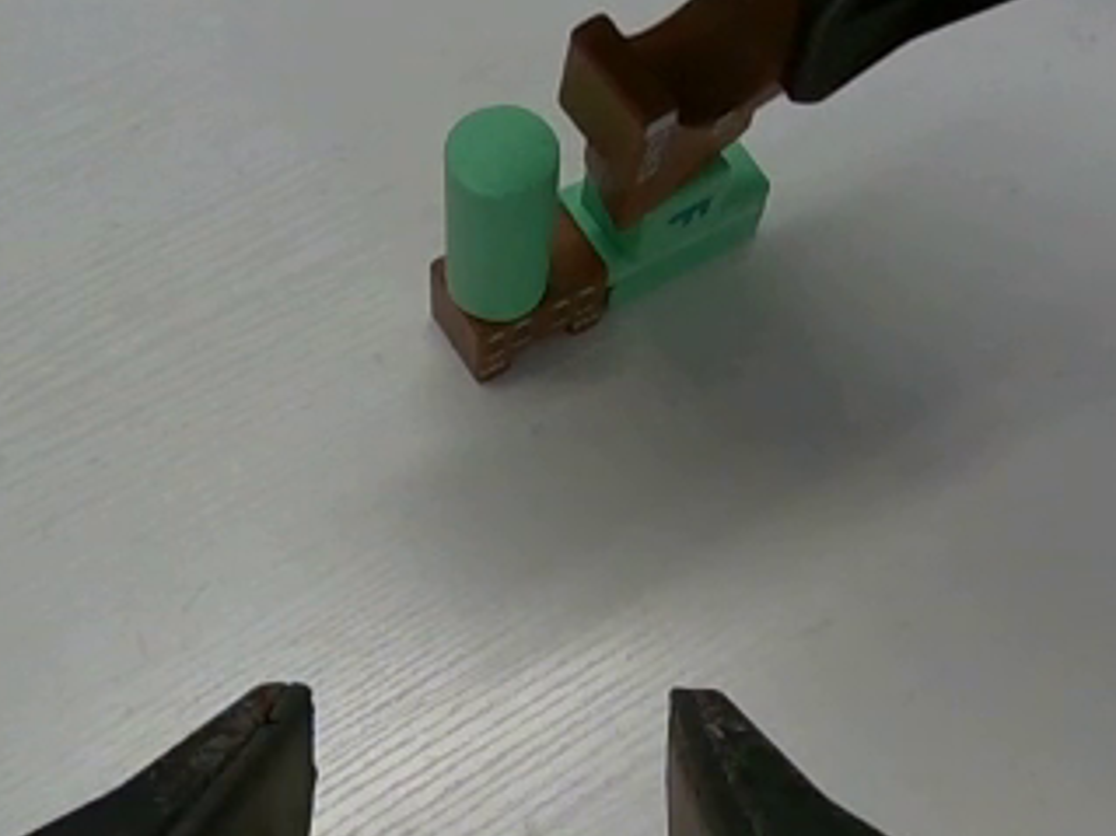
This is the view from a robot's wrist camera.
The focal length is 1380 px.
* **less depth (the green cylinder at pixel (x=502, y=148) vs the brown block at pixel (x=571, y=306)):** The green cylinder.
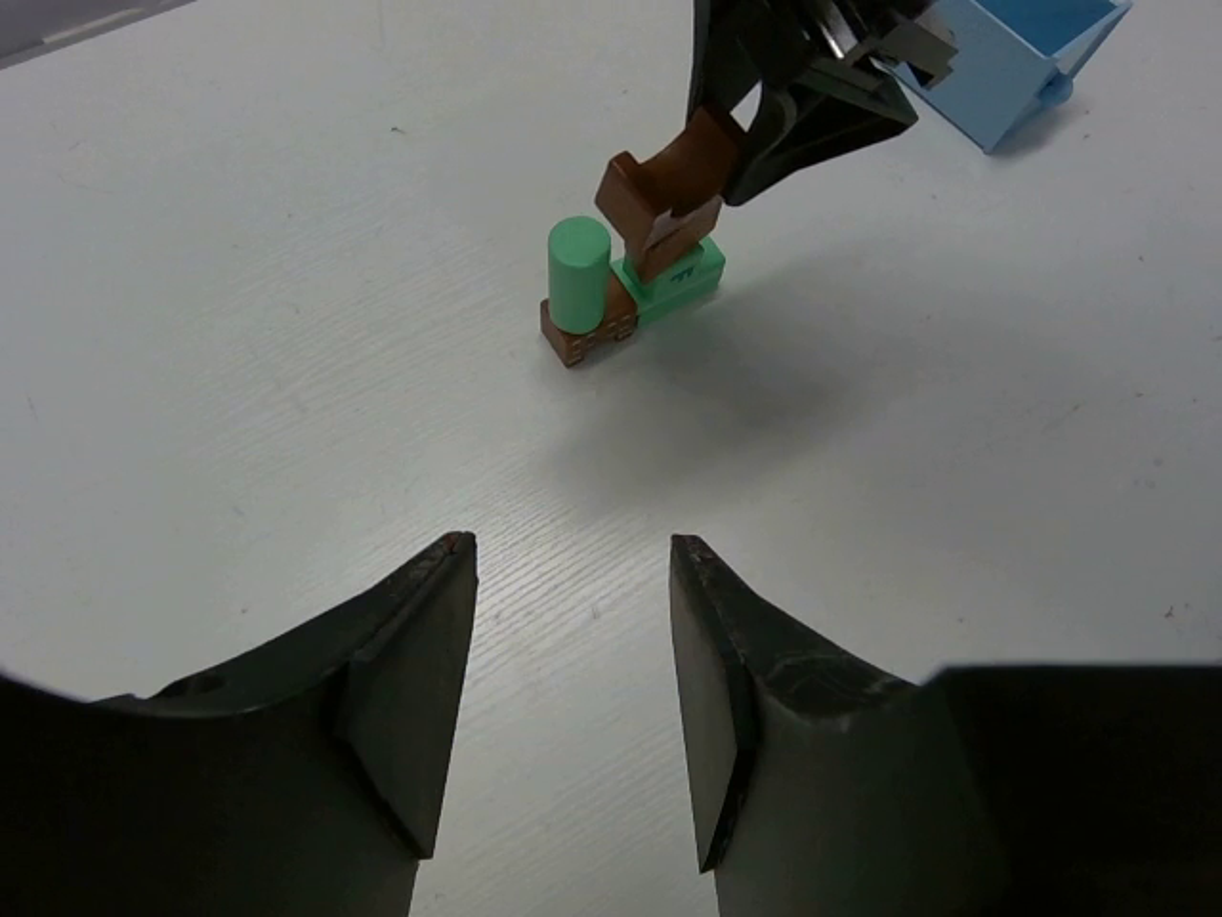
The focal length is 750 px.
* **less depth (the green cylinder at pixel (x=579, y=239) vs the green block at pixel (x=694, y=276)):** The green cylinder.
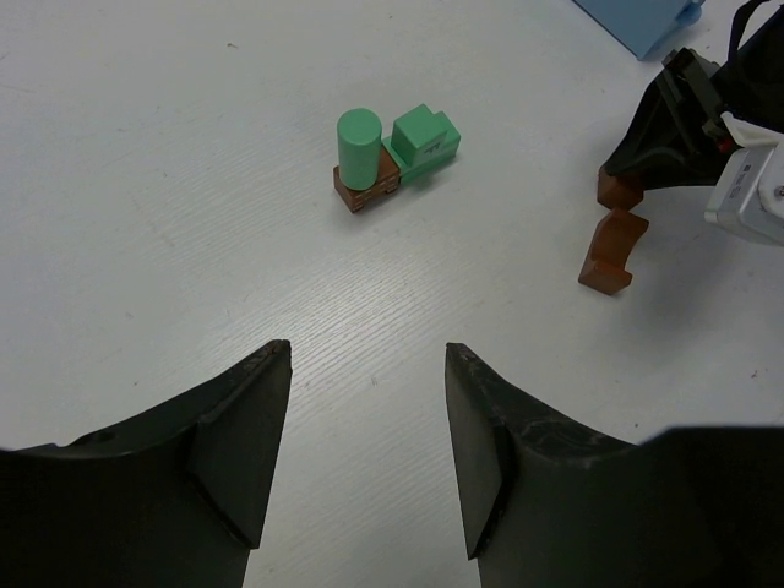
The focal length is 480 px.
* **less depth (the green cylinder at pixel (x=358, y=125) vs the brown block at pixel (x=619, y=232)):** The green cylinder.
